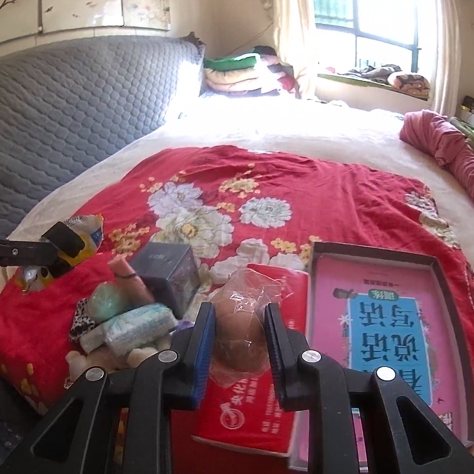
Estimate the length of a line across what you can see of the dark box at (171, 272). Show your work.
Actual size ≈ 10.3 cm
Endpoints: (150, 241), (191, 300)
Size in the image = sqrt((191 - 150)^2 + (300 - 241)^2) = 72 px
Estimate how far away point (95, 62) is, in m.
0.667
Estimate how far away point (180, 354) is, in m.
0.082
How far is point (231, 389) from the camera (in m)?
0.158
